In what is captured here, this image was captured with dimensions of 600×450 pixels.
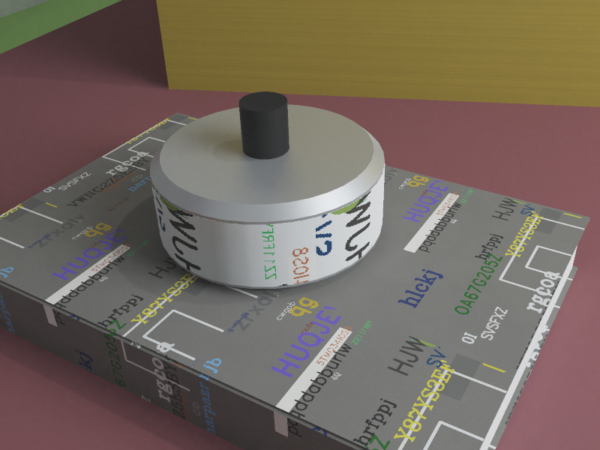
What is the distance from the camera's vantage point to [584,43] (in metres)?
0.40

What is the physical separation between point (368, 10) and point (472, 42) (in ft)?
0.21

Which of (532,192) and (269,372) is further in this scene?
(532,192)

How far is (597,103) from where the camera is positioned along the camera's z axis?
16.27 inches

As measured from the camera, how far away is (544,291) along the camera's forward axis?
0.772ft

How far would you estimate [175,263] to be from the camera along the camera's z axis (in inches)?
10.02

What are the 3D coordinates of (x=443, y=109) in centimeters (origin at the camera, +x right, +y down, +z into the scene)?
(8.6, -6.9, 41.7)

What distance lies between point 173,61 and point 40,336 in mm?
241

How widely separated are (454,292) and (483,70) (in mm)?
219

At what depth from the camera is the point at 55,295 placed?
0.792 ft

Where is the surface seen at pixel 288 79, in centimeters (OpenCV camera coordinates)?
(-0.7, -9.1, 43.9)

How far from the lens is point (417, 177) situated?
301 mm

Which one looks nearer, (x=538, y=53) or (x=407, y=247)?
(x=407, y=247)

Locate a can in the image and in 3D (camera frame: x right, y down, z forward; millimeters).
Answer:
(269, 201), at (-10, -8, 222)

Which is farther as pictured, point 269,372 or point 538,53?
point 538,53

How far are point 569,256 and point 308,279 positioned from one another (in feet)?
0.31

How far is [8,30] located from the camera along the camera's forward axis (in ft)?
10.53

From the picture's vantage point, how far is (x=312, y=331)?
222 mm
